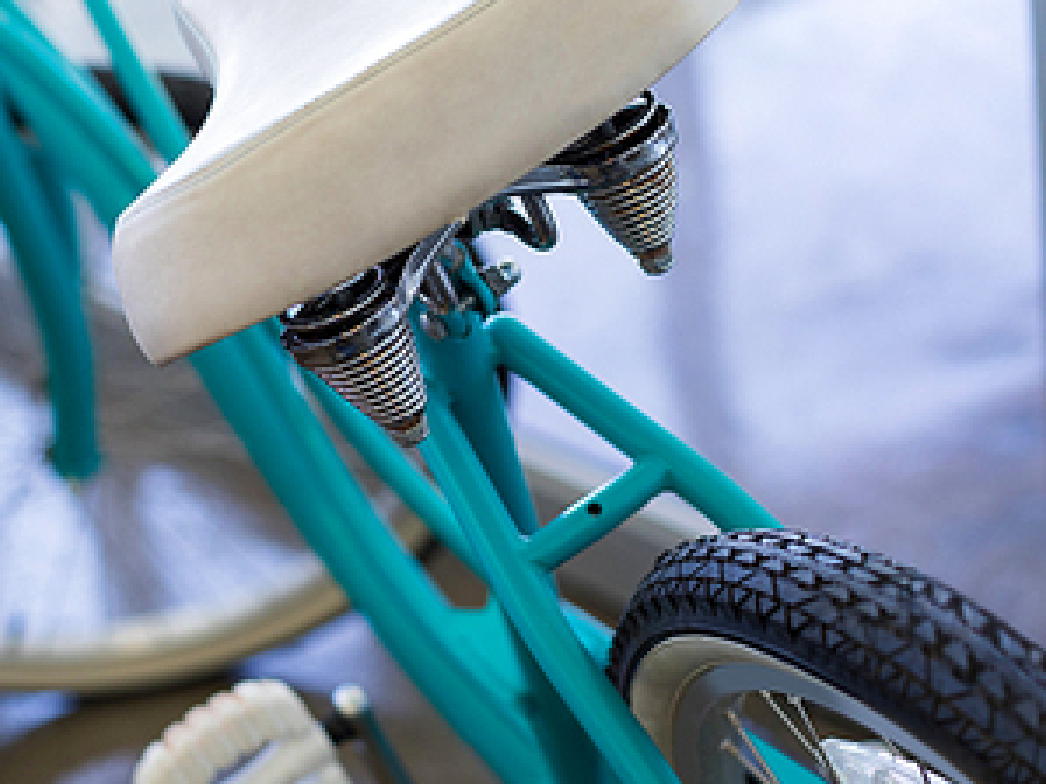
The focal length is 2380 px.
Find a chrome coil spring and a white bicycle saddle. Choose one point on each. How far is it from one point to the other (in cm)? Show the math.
Chrome coil spring: at (365, 351), depth ≈ 85.5 cm
White bicycle saddle: at (393, 96), depth ≈ 80.1 cm
Gap in the image plane ≈ 8.5 cm
Depth gap = 85.5 − 80.1 = 5.4 cm
Distance = √(gap in the image plane² + depth gap²) = √(8.5² + 5.4²) = 10.1 cm
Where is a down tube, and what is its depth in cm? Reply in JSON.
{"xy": [365, 551], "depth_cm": 113.2}
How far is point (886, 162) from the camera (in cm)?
159.8
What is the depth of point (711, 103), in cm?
155.6
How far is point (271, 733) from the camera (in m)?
1.092
